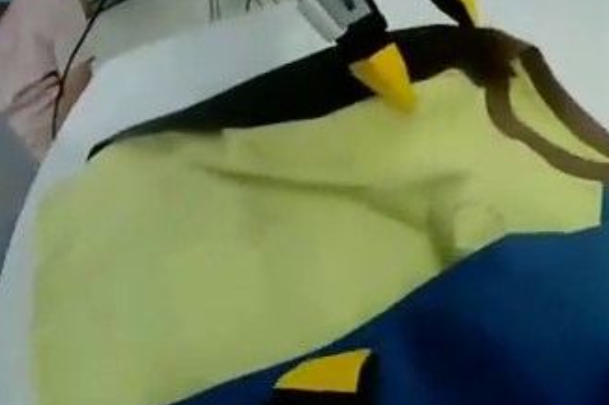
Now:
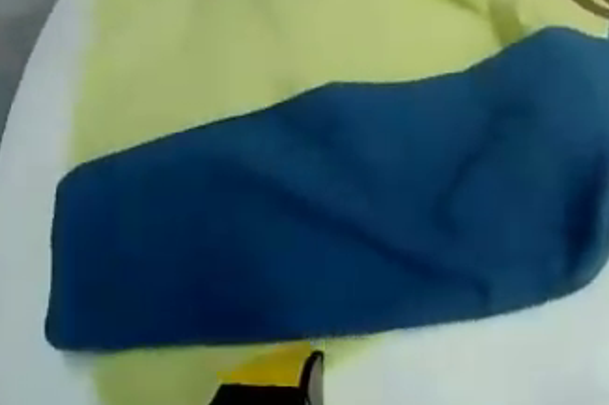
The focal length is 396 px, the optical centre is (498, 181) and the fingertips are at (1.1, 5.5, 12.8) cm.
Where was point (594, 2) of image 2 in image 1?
[581, 157]
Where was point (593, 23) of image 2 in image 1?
[577, 198]
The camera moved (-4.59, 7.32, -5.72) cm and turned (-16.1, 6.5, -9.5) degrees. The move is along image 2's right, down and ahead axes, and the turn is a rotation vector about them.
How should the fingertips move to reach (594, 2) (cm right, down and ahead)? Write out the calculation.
In image 1: (581, 157)
Lens distortion: too large to triangulate
Estimated depth ~ 29.3 cm
Right of the camera ~ 7.9 cm
Down from the camera ~ -14.6 cm
Offset = (right, down, depth) - fingertips = (7.9, -14.6, 29.3) - (1.1, 5.5, 12.8) = (6.8, -20.1, 16.5) cm
Between the fingers? no
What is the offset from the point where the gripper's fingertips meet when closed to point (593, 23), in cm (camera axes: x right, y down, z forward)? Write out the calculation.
In image 1: (577, 198)
Lens distortion: too large to triangulate
Estimated depth ~ 27.0 cm
Right of the camera ~ 7.0 cm
Down from the camera ~ -11.7 cm
Offset = (right, down, depth) - fingertips = (7.0, -11.7, 27.0) - (1.1, 5.5, 12.8) = (5.9, -17.2, 14.2) cm
Between the fingers? no
